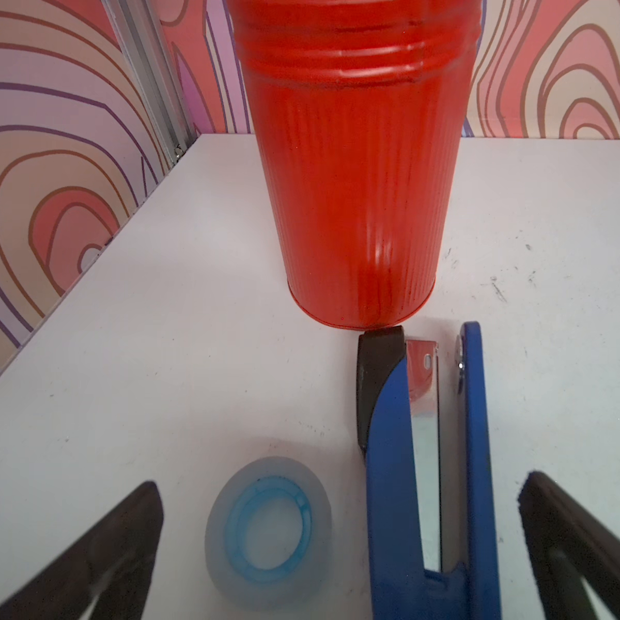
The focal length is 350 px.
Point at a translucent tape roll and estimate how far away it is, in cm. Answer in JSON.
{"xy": [269, 515], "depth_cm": 15.2}
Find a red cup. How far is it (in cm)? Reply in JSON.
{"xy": [355, 72], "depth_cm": 11.8}
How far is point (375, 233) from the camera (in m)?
0.17
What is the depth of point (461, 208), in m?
0.29
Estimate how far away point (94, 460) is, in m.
0.18
